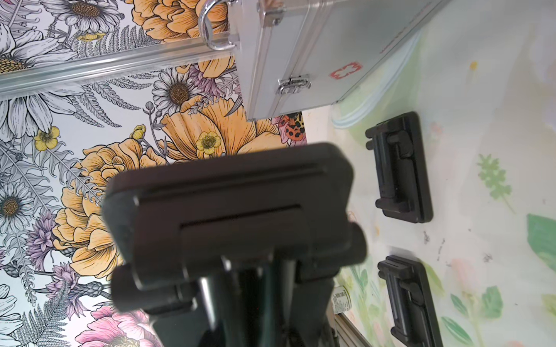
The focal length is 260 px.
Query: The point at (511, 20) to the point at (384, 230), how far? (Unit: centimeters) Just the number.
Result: 26.4
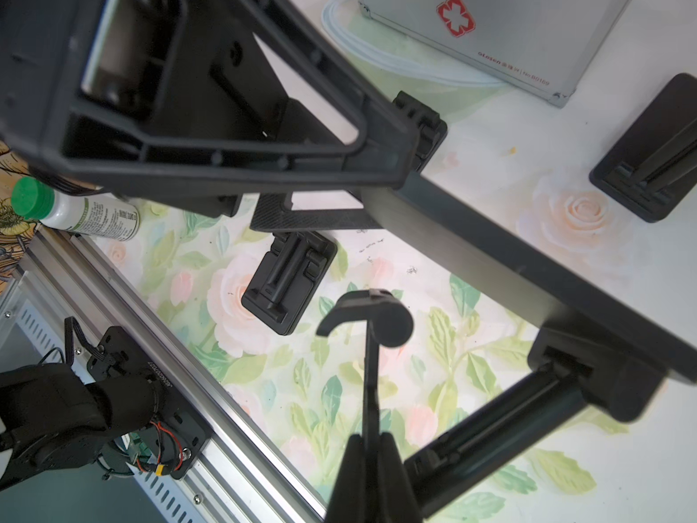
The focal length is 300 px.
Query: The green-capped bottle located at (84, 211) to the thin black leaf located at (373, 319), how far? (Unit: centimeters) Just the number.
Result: 42.3
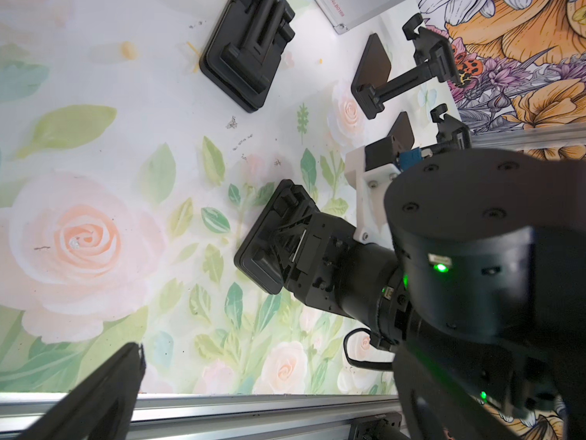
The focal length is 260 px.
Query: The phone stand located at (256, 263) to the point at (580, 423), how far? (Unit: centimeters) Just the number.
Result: 22.4
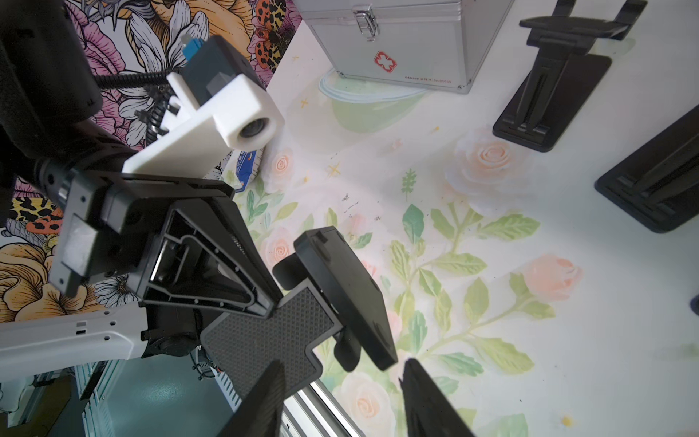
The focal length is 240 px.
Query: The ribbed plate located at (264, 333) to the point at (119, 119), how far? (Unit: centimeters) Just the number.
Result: 57.8
